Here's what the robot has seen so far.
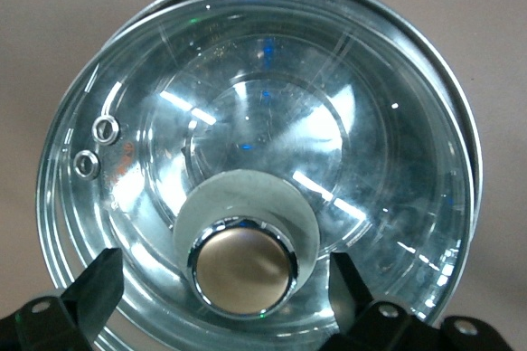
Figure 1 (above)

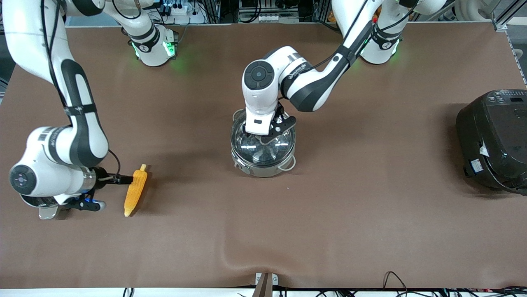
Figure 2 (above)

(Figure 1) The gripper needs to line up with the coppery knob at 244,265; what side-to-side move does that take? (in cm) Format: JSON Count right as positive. {"right_cm": 0.9}
